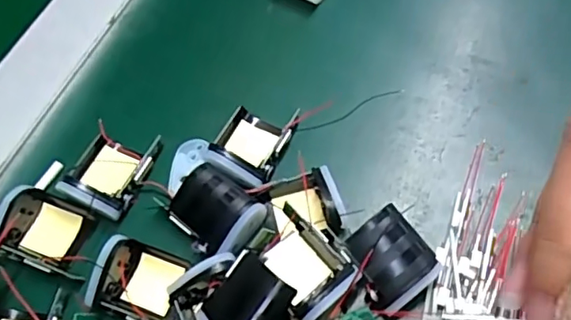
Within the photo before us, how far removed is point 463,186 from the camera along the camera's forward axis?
0.29 meters

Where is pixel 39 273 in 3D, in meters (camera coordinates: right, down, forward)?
(-0.124, 0.057, 0.296)

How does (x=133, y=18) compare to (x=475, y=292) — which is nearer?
(x=475, y=292)

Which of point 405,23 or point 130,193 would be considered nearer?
point 130,193

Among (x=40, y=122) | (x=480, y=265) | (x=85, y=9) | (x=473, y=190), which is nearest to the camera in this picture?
(x=480, y=265)

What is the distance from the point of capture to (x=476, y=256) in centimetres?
26.8

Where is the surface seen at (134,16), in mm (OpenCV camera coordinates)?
(-98, -95, 368)

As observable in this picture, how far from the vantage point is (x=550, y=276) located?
107 millimetres

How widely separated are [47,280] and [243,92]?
145 mm

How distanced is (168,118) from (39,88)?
0.264 feet

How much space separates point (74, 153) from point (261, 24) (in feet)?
0.45

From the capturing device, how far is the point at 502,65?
328 mm

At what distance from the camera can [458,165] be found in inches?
11.91

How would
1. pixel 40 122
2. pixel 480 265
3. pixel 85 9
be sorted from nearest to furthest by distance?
1. pixel 480 265
2. pixel 40 122
3. pixel 85 9

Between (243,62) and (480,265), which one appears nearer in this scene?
(480,265)

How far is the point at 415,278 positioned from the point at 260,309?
7.4 centimetres

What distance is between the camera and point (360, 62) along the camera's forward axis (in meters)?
0.34

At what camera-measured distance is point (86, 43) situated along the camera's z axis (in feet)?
1.19

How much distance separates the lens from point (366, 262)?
0.870 feet

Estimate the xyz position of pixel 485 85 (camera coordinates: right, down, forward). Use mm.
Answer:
(120, -44, 322)

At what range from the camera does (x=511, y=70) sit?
0.33 m

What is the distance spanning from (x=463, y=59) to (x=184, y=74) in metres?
0.17

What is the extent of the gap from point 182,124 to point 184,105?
0.01 meters
